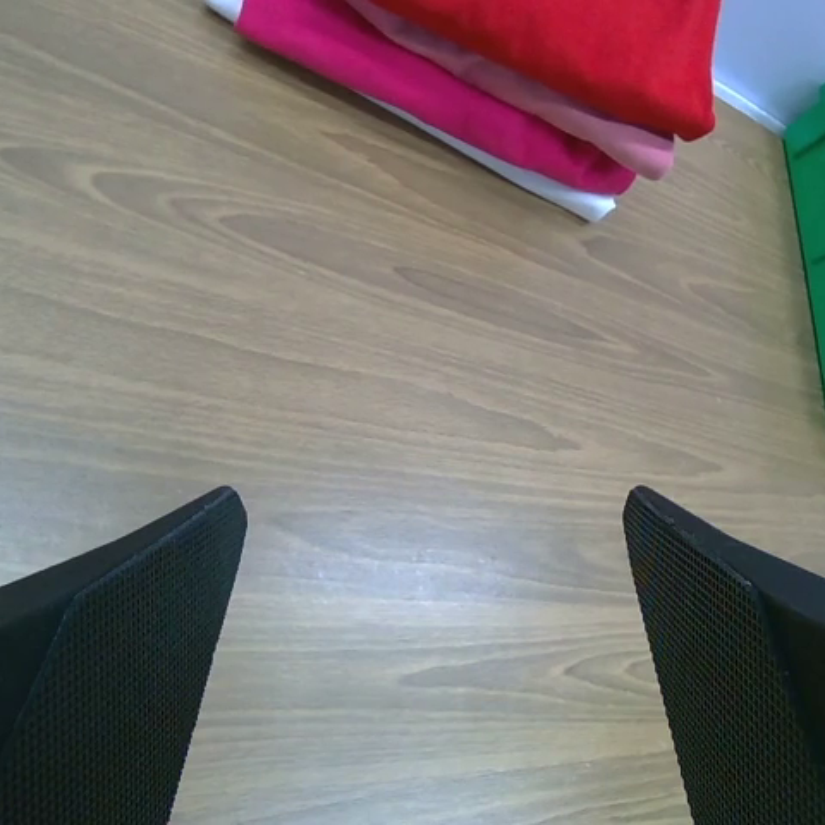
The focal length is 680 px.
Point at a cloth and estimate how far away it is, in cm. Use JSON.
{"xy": [643, 150], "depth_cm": 38.3}
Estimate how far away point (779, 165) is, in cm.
66.1
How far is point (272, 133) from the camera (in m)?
0.359
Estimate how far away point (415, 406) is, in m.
0.357
